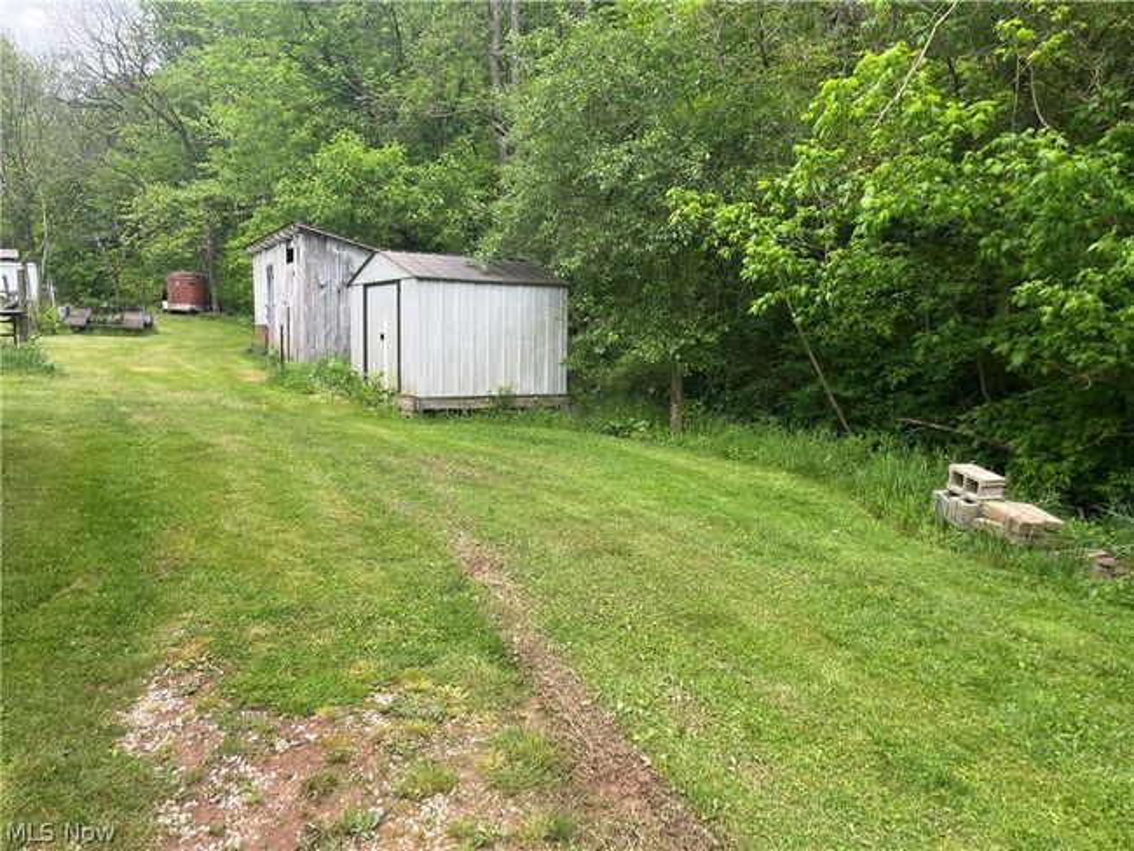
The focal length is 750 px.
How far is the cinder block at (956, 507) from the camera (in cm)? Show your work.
Edges: (931, 496), (978, 517)
Actual span ≈ 34.1 cm
Span in pixels = √((978 − 931)² + (517 − 496)²) = 51 px
Distance = focal length × actual span ÷ span in pixels = 750 × 34.1 ÷ 51 = 501.5 cm
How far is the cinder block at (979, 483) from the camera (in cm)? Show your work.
Edges: (948, 473), (1004, 495)
Actual span ≈ 40.0 cm
Span in pixels = √((1004 − 948)² + (495 − 473)²) = 60 px
Distance = focal length × actual span ÷ span in pixels = 750 × 40.0 ÷ 60 = 500.0 cm
